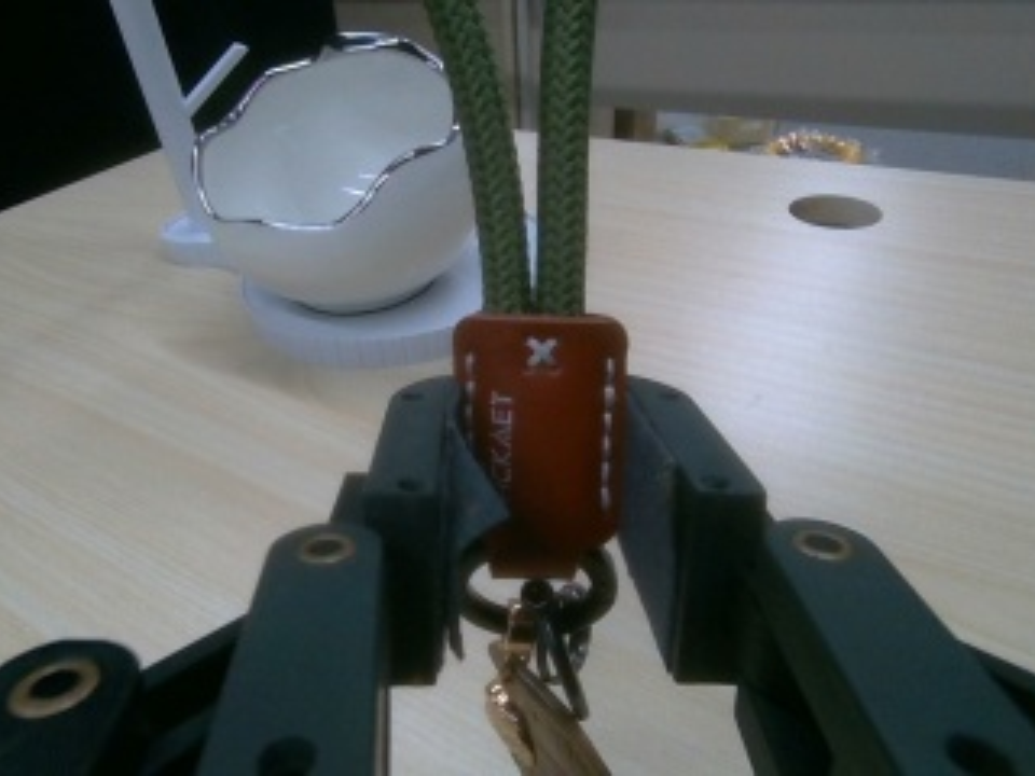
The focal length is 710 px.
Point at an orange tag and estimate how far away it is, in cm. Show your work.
Pixel: (535, 363)
Endpoints: (540, 318), (540, 577)
Apparent span = 577 - 318 = 259 px
True span: about 3.3 cm
Depth = focal length * true span / apparent span = 710 * 3.3 / 259 = 9.0 cm
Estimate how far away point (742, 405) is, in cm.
27.7
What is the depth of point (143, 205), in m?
0.513
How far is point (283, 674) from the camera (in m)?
0.053
